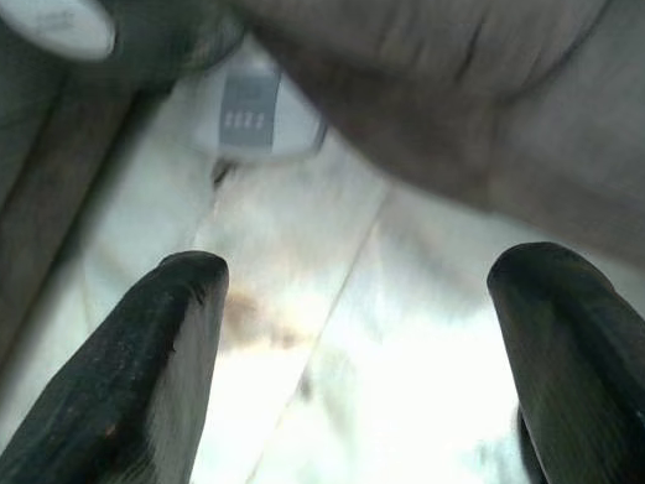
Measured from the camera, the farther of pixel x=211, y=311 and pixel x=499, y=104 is pixel x=499, y=104.
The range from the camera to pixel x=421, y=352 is 66.1 centimetres.
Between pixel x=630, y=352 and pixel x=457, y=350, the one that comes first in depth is pixel x=630, y=352.
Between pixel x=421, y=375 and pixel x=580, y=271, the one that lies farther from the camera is pixel x=421, y=375.
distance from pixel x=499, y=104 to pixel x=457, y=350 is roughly 40.7 centimetres
